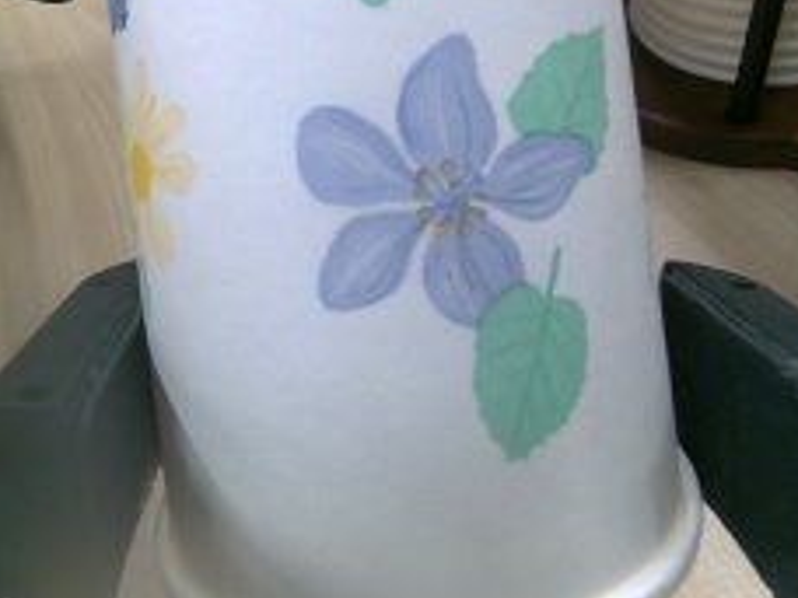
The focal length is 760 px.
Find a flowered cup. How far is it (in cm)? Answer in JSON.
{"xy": [432, 494], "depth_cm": 6.3}
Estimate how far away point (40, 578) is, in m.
0.065
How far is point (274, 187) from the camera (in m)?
0.061
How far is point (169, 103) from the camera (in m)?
0.064
